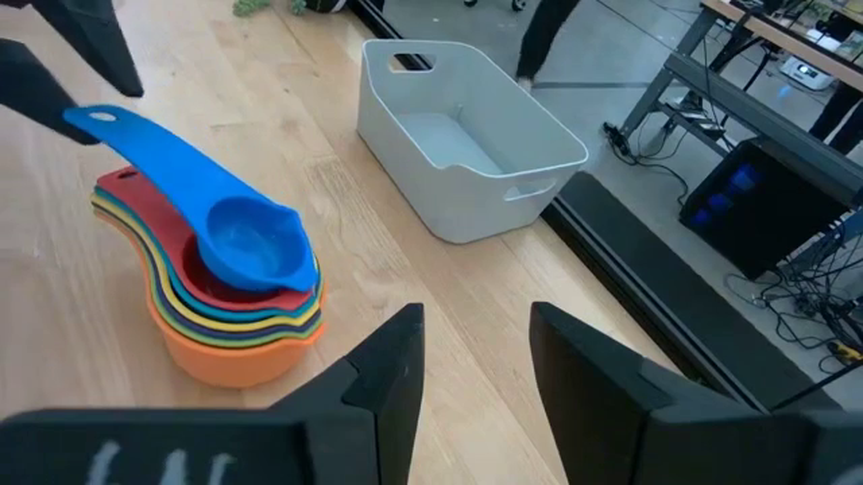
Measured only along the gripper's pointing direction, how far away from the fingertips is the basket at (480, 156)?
36.4 cm

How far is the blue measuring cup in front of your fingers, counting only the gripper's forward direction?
10.6 cm

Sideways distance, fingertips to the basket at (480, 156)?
right 3.9 cm

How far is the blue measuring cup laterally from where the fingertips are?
left 9.9 cm

